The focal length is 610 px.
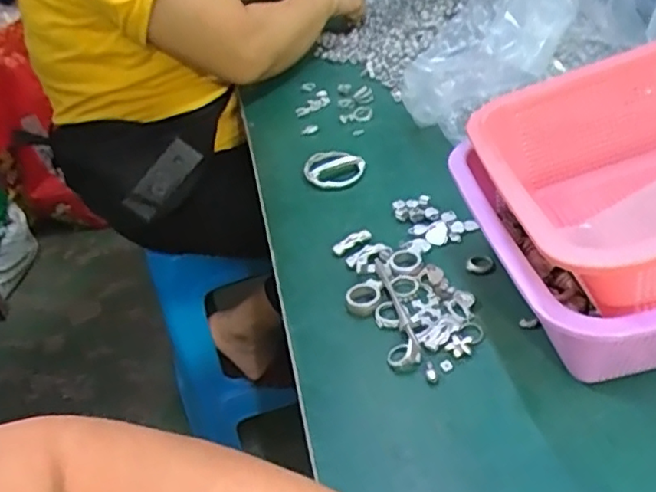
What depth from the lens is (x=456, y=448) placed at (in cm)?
34.6

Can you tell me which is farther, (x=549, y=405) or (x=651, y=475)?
(x=549, y=405)

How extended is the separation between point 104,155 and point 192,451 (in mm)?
603

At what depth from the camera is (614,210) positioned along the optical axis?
42.0 cm

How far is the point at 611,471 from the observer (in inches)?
12.48

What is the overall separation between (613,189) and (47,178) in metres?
1.595

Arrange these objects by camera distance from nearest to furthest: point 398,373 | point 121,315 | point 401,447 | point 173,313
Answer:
1. point 401,447
2. point 398,373
3. point 173,313
4. point 121,315

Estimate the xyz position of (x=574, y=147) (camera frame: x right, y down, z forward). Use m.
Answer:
(0.189, -0.076, 0.456)

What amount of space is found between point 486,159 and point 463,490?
20.3 centimetres

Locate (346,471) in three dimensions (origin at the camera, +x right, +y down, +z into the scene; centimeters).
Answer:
(1.0, 12.9, 34.7)

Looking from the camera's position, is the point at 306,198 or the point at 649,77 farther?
the point at 306,198

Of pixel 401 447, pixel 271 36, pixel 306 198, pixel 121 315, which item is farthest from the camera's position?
pixel 121 315

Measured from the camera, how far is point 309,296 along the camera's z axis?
0.475 metres

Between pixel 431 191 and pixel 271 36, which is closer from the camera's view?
pixel 431 191

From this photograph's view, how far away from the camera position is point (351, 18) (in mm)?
911

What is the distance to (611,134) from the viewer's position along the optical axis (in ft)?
1.483

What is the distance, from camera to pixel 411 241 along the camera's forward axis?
0.501 m

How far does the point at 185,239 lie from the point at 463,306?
588 millimetres

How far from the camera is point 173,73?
2.699 ft

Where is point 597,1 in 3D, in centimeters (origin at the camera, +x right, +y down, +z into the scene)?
(32.1, -29.2, 70.4)

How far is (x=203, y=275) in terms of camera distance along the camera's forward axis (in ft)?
3.238

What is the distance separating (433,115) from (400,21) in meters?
0.328

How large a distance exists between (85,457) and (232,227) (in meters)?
0.663
